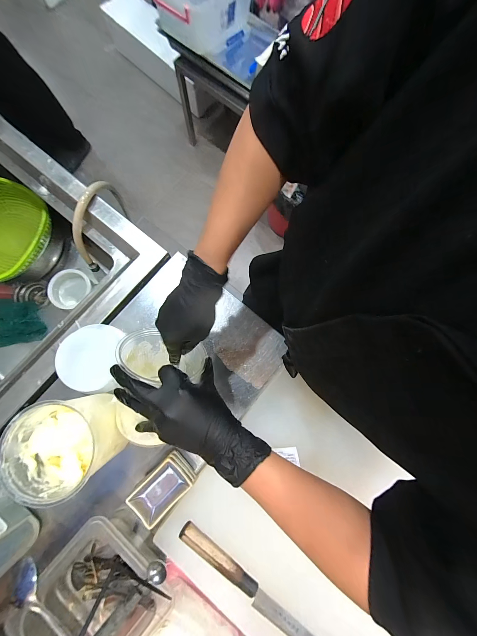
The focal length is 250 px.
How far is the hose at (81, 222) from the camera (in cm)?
57.3
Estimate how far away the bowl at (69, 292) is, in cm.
78.8
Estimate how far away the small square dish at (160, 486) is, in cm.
39.6
